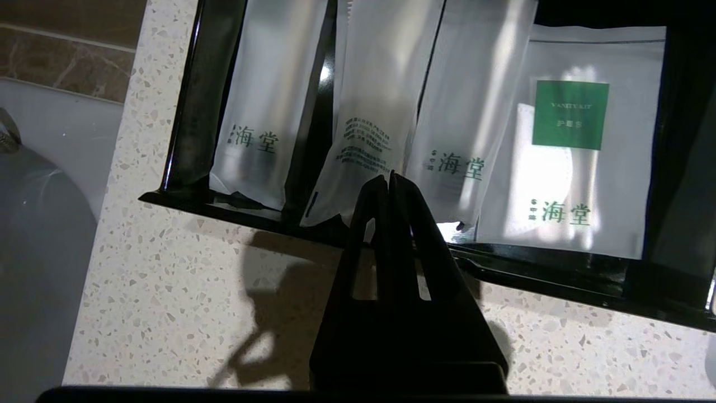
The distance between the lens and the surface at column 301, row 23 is 16 cm.
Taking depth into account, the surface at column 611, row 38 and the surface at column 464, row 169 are 8 cm apart.
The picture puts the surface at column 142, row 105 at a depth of 20 cm.
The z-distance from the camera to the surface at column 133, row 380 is 20 cm.
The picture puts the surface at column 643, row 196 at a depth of 15 cm.
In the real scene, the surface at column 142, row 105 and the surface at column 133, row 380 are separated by 15 cm, point to point.
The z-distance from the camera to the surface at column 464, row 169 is 15 cm.
